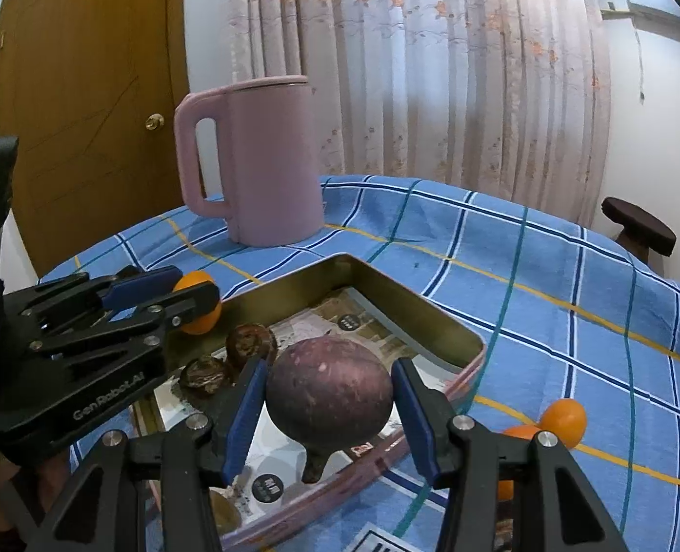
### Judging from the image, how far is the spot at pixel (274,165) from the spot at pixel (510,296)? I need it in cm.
29.7 cm

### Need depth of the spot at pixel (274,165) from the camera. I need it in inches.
12.9 in

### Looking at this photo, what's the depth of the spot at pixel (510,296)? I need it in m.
0.268 m

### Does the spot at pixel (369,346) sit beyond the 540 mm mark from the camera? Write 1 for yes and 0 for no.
0

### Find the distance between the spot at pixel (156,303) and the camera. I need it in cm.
12.4 cm

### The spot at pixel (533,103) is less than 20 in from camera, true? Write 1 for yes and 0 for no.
0

